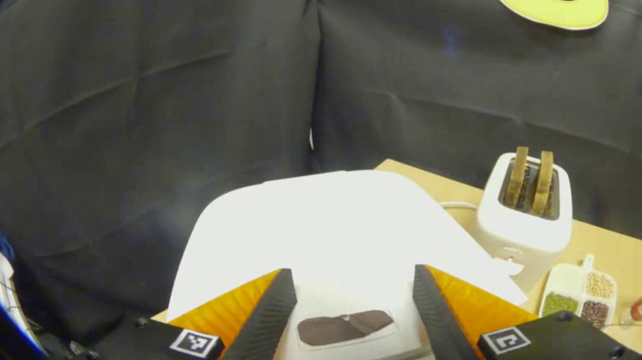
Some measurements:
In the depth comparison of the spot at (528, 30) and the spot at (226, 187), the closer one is the spot at (528, 30).
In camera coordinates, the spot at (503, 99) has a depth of 49.0 cm.
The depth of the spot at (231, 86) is 65.3 cm.
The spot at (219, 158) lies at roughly 72.6 cm from the camera.
